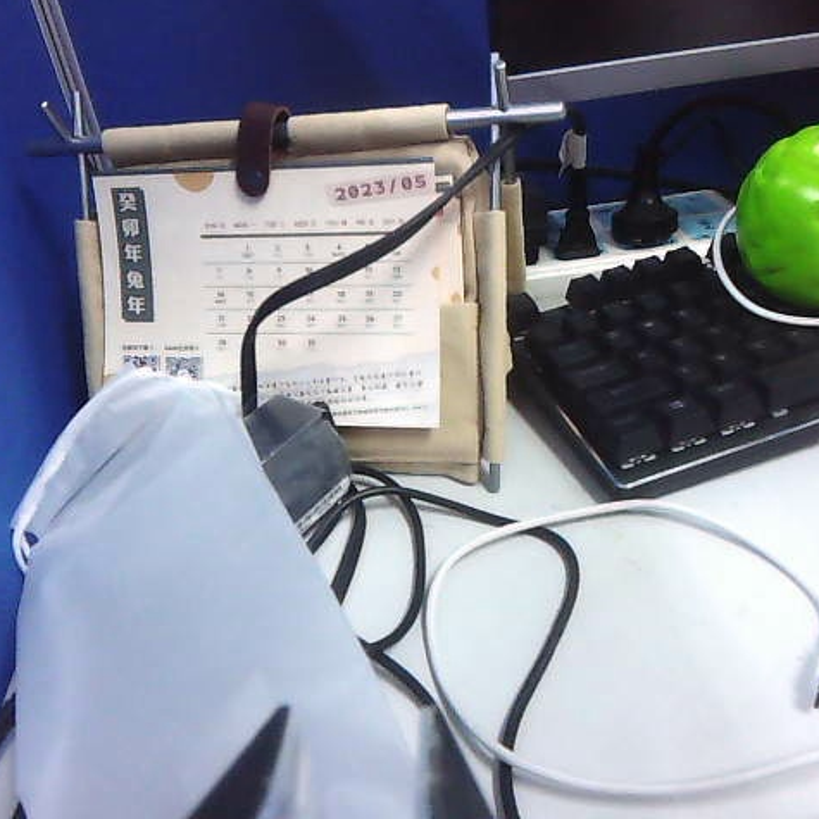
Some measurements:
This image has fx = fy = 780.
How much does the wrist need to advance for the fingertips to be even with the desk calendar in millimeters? 276 millimetres
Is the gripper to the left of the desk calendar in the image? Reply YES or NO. NO
